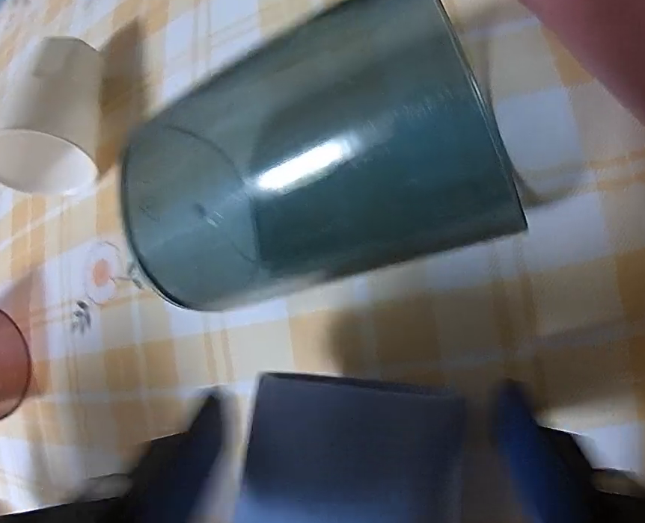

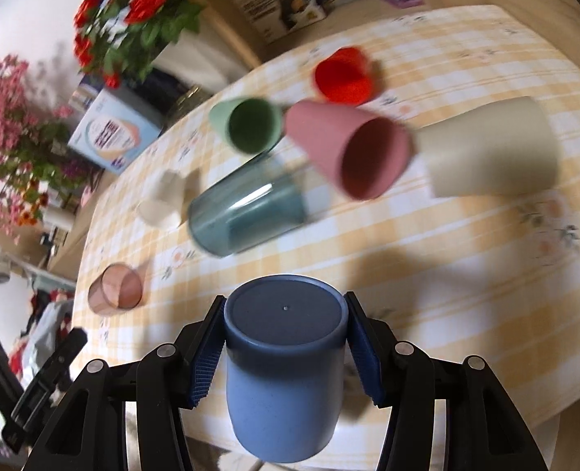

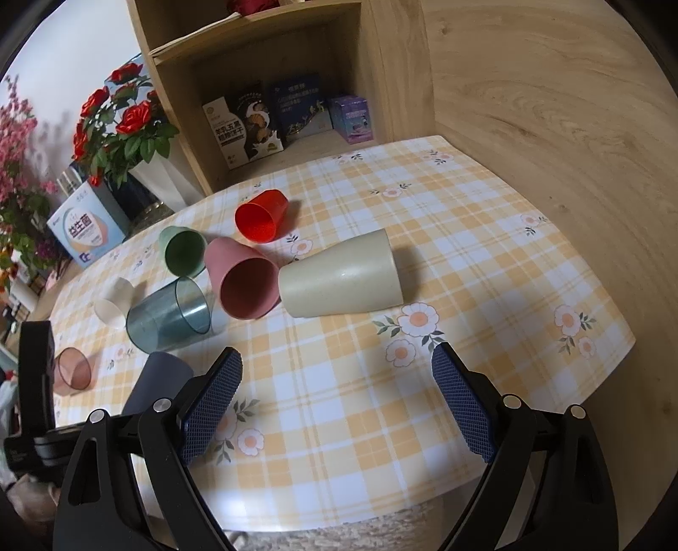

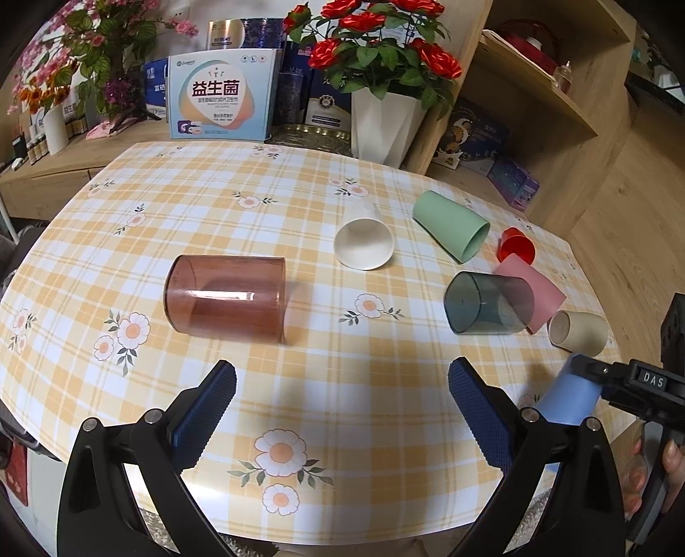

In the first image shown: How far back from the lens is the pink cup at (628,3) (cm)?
Approximately 6.9 cm.

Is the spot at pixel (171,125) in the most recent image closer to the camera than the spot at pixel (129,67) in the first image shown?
No.

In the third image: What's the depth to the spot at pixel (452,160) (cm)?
Approximately 43.0 cm.

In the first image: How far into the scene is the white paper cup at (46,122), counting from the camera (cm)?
Approximately 17.1 cm.

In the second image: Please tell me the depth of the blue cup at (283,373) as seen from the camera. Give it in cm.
Approximately 8.1 cm.

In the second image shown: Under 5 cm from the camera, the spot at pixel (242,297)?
No.

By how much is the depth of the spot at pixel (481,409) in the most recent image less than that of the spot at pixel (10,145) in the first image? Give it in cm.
10.1 cm.

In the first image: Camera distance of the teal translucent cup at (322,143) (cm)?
Approximately 8.7 cm.

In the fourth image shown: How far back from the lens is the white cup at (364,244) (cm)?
Approximately 28.1 cm.

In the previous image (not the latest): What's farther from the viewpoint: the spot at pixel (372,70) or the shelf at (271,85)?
The shelf at (271,85).

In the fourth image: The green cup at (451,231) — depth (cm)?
Approximately 32.6 cm.

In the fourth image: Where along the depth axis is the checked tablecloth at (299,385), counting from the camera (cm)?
Approximately 20.1 cm.

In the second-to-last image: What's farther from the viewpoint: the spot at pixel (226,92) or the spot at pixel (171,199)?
The spot at pixel (226,92).

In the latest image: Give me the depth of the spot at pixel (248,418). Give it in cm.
Approximately 17.4 cm.

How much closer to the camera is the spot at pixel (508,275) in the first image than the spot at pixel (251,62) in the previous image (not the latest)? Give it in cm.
42.8 cm.

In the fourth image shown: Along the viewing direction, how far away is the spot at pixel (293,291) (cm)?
Approximately 25.9 cm.

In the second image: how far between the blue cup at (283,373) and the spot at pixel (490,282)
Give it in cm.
Approximately 15.4 cm.

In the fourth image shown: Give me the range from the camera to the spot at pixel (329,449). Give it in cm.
Approximately 17.3 cm.

